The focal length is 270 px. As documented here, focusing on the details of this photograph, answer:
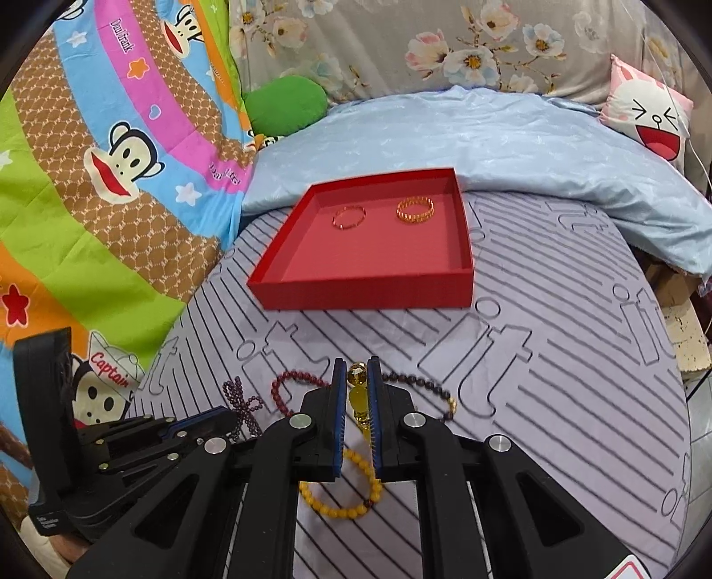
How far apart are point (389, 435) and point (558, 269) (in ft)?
0.948

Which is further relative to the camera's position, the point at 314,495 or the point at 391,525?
the point at 314,495

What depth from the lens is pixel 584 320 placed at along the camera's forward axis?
0.660ft

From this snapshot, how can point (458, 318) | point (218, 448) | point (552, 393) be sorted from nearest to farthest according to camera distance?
1. point (218, 448)
2. point (552, 393)
3. point (458, 318)

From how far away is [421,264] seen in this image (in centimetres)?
30.9

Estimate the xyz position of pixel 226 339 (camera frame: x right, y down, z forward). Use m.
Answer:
(-0.163, 0.049, 0.311)

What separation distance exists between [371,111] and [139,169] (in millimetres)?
750

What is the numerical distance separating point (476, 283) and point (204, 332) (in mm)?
344

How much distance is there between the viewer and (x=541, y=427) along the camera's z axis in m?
0.160

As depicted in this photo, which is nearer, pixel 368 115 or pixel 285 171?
pixel 285 171

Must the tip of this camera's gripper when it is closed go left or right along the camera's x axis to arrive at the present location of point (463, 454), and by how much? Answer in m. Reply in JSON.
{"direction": "right", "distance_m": 0.030}

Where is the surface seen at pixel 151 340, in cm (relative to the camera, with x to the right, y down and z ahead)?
(-34.3, 6.7, 36.0)

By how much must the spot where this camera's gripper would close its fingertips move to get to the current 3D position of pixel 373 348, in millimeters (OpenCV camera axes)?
(13, 9, 125)

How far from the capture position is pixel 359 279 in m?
0.249

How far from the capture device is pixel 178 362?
305mm

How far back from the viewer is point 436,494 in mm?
49

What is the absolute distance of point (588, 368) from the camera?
6.78 inches

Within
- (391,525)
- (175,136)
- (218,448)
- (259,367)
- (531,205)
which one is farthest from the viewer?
(175,136)

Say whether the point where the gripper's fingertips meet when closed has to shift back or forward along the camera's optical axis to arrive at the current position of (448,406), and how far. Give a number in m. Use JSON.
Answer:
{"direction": "forward", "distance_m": 0.070}

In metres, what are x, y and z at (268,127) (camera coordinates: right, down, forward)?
(-0.327, -0.633, 0.829)

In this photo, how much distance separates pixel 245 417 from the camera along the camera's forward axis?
9.13 inches

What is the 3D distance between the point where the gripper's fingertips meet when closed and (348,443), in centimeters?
10.6

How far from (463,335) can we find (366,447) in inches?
5.08

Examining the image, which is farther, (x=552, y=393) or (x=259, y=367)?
(x=259, y=367)

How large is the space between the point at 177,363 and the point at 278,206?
1.111ft

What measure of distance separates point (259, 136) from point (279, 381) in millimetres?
901

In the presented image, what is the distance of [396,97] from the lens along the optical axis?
847 millimetres
